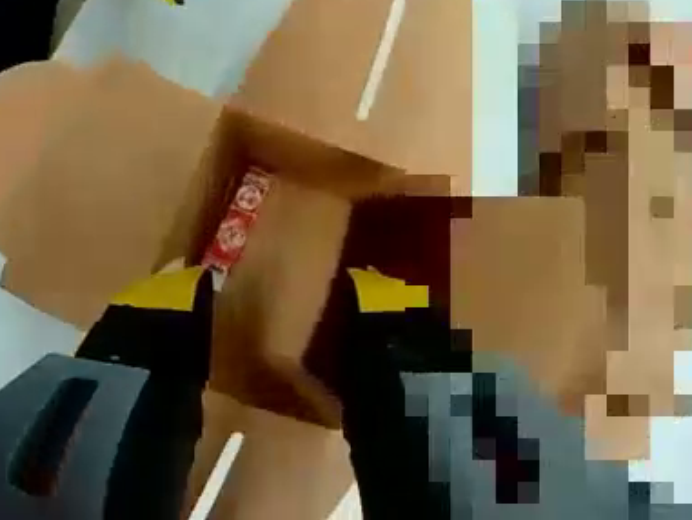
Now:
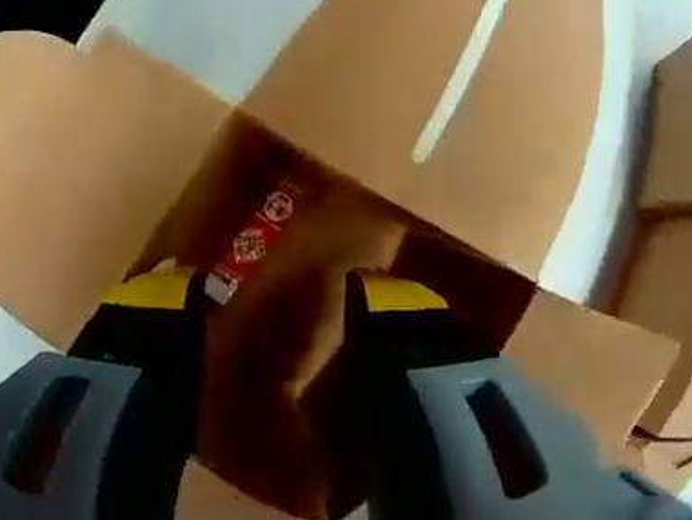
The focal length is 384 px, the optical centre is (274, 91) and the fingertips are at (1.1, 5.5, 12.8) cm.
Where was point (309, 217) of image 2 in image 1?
[276, 202]
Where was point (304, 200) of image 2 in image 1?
[269, 189]
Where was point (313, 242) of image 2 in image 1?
[283, 223]
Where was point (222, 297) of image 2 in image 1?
[220, 286]
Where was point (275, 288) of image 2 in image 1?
[263, 266]
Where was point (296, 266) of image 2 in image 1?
[277, 244]
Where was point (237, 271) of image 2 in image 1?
[224, 259]
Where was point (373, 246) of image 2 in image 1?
[330, 220]
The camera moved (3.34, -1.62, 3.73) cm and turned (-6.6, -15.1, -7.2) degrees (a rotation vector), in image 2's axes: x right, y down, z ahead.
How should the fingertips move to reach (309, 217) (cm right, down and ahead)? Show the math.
Match in image 1: (276, 202)
Lens distortion: small
Corrected for the turn = (276, 202) rotated by (6.6, 15.1, 7.2) degrees = (367, 164)
Shift in x = 367 - 309 = 58 px
Pixels from centre = 367 - 274 = 93 px
Depth = (focal length * move right - pixels from centre * move ahead) / shift = (384 * 3.34 - 93 * 3.73) / 58 = (1282.56 - 346.89) / 58 = 935.67 / 58 = 16.1 cm
Right of the camera: about 1.5 cm
Down from the camera: about 5.5 cm
Offset = (right, down, depth) - fingertips = (1.5, 5.5, 16.1) - (1.1, 5.5, 12.8) = (0.4, 0.0, 3.3) cm
If I closed now, would that point be between the fingertips? no
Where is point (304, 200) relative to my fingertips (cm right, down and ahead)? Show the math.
Match in image 1: (269, 189)
Lens distortion: small
Corrected for the turn = (269, 189) rotated by (6.6, 15.1, 7.2) degrees = (361, 150)
Shift in x = 361 - 304 = 57 px
Pixels from centre = 361 - 274 = 87 px
Depth = (focal length * move right - pixels from centre * move ahead) / shift = (384 * 3.34 - 87 * 3.73) / 57 = (1282.56 - 324.51) / 57 = 958.05 / 57 = 16.8 cm
Right of the camera = (x - centre x) * depth / focal length = (304 - 274) * 16.8 / 384 = 1.3 cm
Down from the camera = (y - centre y) * depth / focal length = (200 - 91) * 16.8 / 384 = 4.8 cm
Offset = (right, down, depth) - fingertips = (1.3, 4.8, 16.8) - (1.1, 5.5, 12.8) = (0.2, -0.7, 4.0) cm
If I closed now, would that point be between the fingertips? no
